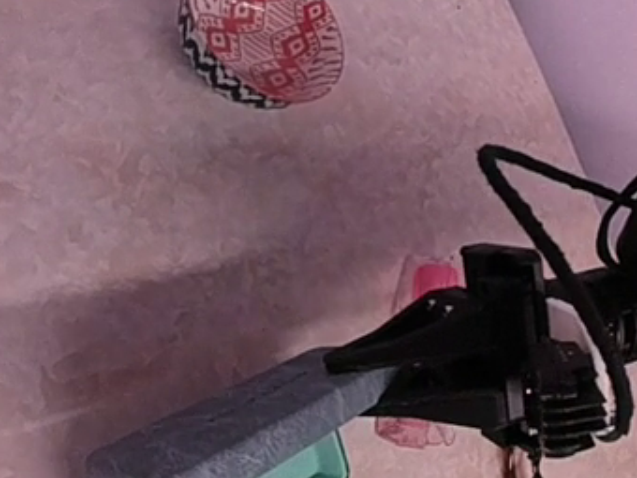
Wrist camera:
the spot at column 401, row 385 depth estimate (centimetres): 30.2
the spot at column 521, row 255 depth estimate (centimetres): 29.8
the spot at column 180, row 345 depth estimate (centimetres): 34.9
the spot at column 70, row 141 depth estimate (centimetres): 34.5
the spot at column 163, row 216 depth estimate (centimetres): 36.9
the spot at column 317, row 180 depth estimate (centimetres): 45.5
